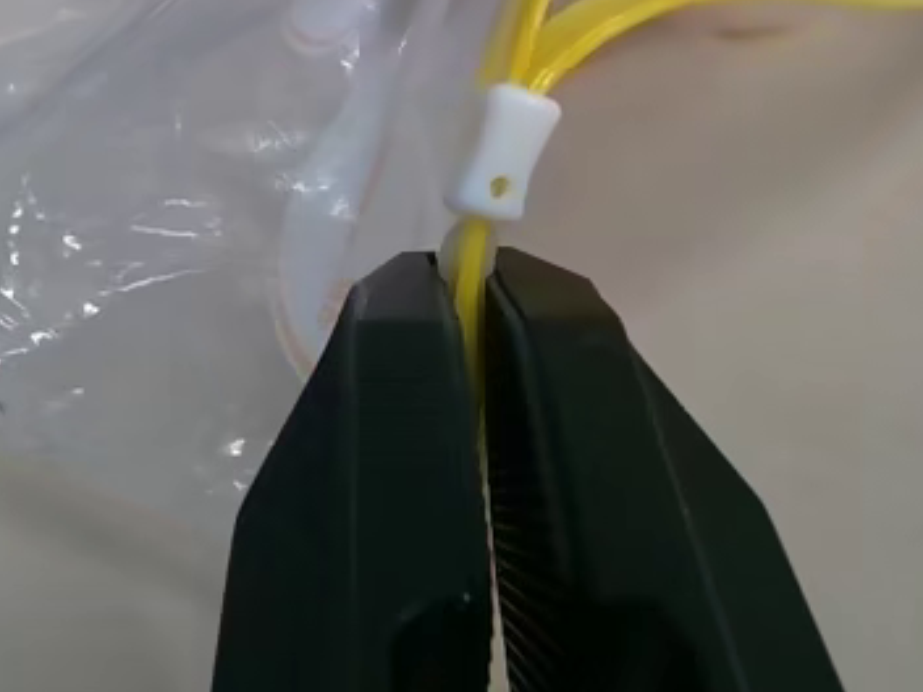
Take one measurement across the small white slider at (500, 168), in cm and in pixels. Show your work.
Physical span ~ 1.1 cm
Endpoints: (483, 216), (529, 90)
Span in the image = sqrt((529 - 483)**2 + (216 - 90)**2) = 134 px
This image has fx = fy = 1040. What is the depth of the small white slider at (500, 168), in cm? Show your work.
Distance from the camera = focal length * physical span / span in the image = 1040 * 1.1 / 134 = 8.5 cm
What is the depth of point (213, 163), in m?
0.196
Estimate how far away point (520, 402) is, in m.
0.074
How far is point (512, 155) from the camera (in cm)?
8.5
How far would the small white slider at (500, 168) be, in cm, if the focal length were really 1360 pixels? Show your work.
Distance from the camera = focal length * physical span / span in the image = 1360 * 1.1 / 134 = 11.2 cm
